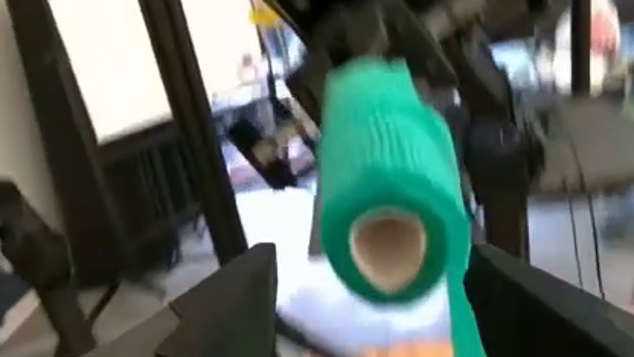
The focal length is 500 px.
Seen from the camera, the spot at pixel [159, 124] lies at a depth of 287 cm.
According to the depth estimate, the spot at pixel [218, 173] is 58 cm from the camera.
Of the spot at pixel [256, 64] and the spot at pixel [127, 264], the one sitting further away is the spot at pixel [256, 64].
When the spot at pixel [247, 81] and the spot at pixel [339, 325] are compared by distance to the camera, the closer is the spot at pixel [339, 325].
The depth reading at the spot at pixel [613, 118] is 114 cm.
